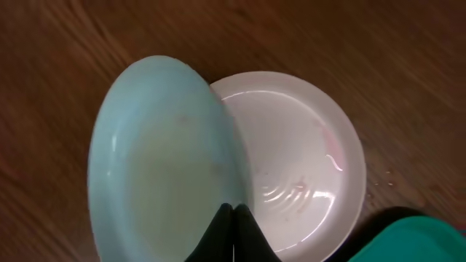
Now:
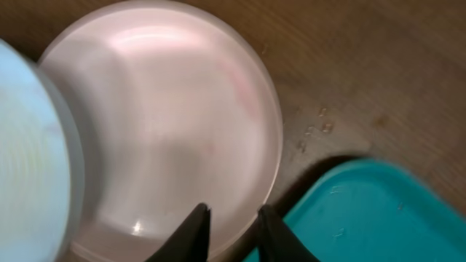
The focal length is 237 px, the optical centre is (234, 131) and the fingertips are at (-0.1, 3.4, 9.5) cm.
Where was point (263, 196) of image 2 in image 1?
[348, 229]
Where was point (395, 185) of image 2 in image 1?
[447, 239]
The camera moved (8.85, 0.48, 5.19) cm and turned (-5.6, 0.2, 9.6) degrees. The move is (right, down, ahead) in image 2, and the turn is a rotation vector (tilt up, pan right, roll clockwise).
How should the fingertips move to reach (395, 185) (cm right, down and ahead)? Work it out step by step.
Same point in image 1: (447, 239)
Lens distortion: small
With the camera's turn undone = (447, 239) rotated by (5.6, -0.2, -9.6) degrees = (452, 177)
Parallax in x = 452 − 395 = 57 px
Pixels from centre = 452 − 234 = 218 px
Depth = (focal length × move right − pixels from centre × move ahead) ÷ parallax = (237 × 8.85 − 218 × 5.19) ÷ 57 = (2097.45 − 1131.42) ÷ 57 = 966.03 ÷ 57 = 16.9 cm
Right of the camera ≈ 11.6 cm
Down from the camera ≈ 3.9 cm
Offset = (right, down, depth) − fingertips = (11.6, 3.9, 16.9) − (-0.1, 3.4, 9.5) = (11.7, 0.5, 7.4) cm
Between the fingers? no
